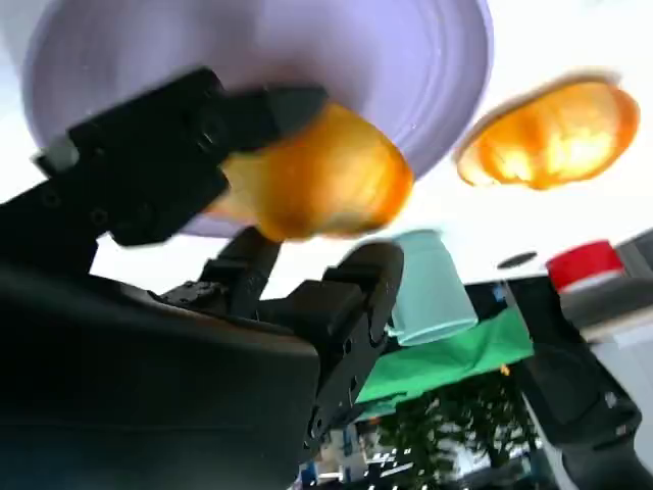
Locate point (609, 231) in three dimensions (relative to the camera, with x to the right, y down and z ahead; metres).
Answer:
(0.404, -0.024, 0.566)

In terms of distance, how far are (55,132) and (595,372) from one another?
1459mm

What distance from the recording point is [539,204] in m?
0.41

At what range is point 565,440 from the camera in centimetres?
113.4

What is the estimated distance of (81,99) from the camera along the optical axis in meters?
0.16

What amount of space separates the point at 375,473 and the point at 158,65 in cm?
490.7

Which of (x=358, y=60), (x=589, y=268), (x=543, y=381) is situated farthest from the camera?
(x=543, y=381)

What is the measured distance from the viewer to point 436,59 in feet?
0.62

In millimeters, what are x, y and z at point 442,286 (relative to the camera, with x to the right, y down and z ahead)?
(106, 35, 368)

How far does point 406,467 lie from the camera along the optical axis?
13.790 feet

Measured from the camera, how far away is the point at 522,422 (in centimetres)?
410.6

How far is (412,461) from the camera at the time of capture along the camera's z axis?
4.18 m

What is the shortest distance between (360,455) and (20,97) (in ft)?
16.03

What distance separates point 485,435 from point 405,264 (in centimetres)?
452.5

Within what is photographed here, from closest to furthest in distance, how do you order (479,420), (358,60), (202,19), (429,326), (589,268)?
(202,19)
(358,60)
(429,326)
(589,268)
(479,420)

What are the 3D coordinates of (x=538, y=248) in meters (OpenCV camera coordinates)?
(0.296, 0.000, 0.558)

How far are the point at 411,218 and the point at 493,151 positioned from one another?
0.12 m

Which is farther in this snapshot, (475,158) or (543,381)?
(543,381)

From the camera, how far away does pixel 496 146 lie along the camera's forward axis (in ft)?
0.83

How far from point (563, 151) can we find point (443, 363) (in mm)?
782

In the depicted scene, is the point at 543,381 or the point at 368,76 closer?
the point at 368,76

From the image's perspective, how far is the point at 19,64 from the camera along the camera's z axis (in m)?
0.15

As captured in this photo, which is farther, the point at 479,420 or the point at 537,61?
the point at 479,420
